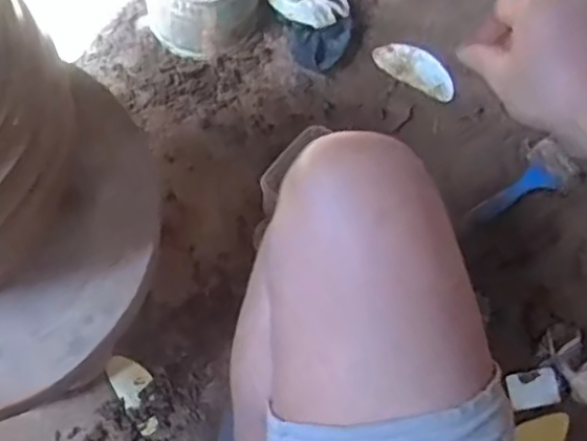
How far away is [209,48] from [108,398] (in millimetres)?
539

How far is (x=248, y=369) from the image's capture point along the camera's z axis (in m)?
0.55

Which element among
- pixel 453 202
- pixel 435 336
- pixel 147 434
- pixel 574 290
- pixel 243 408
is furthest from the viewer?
pixel 453 202

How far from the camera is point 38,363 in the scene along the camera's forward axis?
541 mm

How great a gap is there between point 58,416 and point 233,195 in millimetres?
393

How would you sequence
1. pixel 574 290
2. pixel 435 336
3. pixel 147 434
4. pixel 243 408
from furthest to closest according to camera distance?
pixel 574 290, pixel 147 434, pixel 243 408, pixel 435 336

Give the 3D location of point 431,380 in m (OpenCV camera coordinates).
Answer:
(0.100, 0.119, 0.473)

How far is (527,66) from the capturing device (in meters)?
0.52

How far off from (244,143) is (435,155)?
28.6 cm

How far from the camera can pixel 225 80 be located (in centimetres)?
100.6

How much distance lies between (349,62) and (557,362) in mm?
521

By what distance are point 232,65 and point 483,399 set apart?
694mm

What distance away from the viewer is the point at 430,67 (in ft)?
3.41

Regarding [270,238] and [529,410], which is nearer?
[270,238]

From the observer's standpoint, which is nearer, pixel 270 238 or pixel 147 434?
pixel 270 238

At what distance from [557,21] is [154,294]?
0.57m

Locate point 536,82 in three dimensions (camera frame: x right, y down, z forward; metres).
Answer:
(0.177, -0.099, 0.511)

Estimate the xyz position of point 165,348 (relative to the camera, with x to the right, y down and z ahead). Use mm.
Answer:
(-171, 170, 826)

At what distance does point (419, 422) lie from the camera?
1.468ft

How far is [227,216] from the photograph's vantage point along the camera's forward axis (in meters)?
0.94

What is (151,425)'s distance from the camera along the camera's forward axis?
77.5cm

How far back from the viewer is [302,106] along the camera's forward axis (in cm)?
101.8

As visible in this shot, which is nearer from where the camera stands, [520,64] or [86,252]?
[520,64]
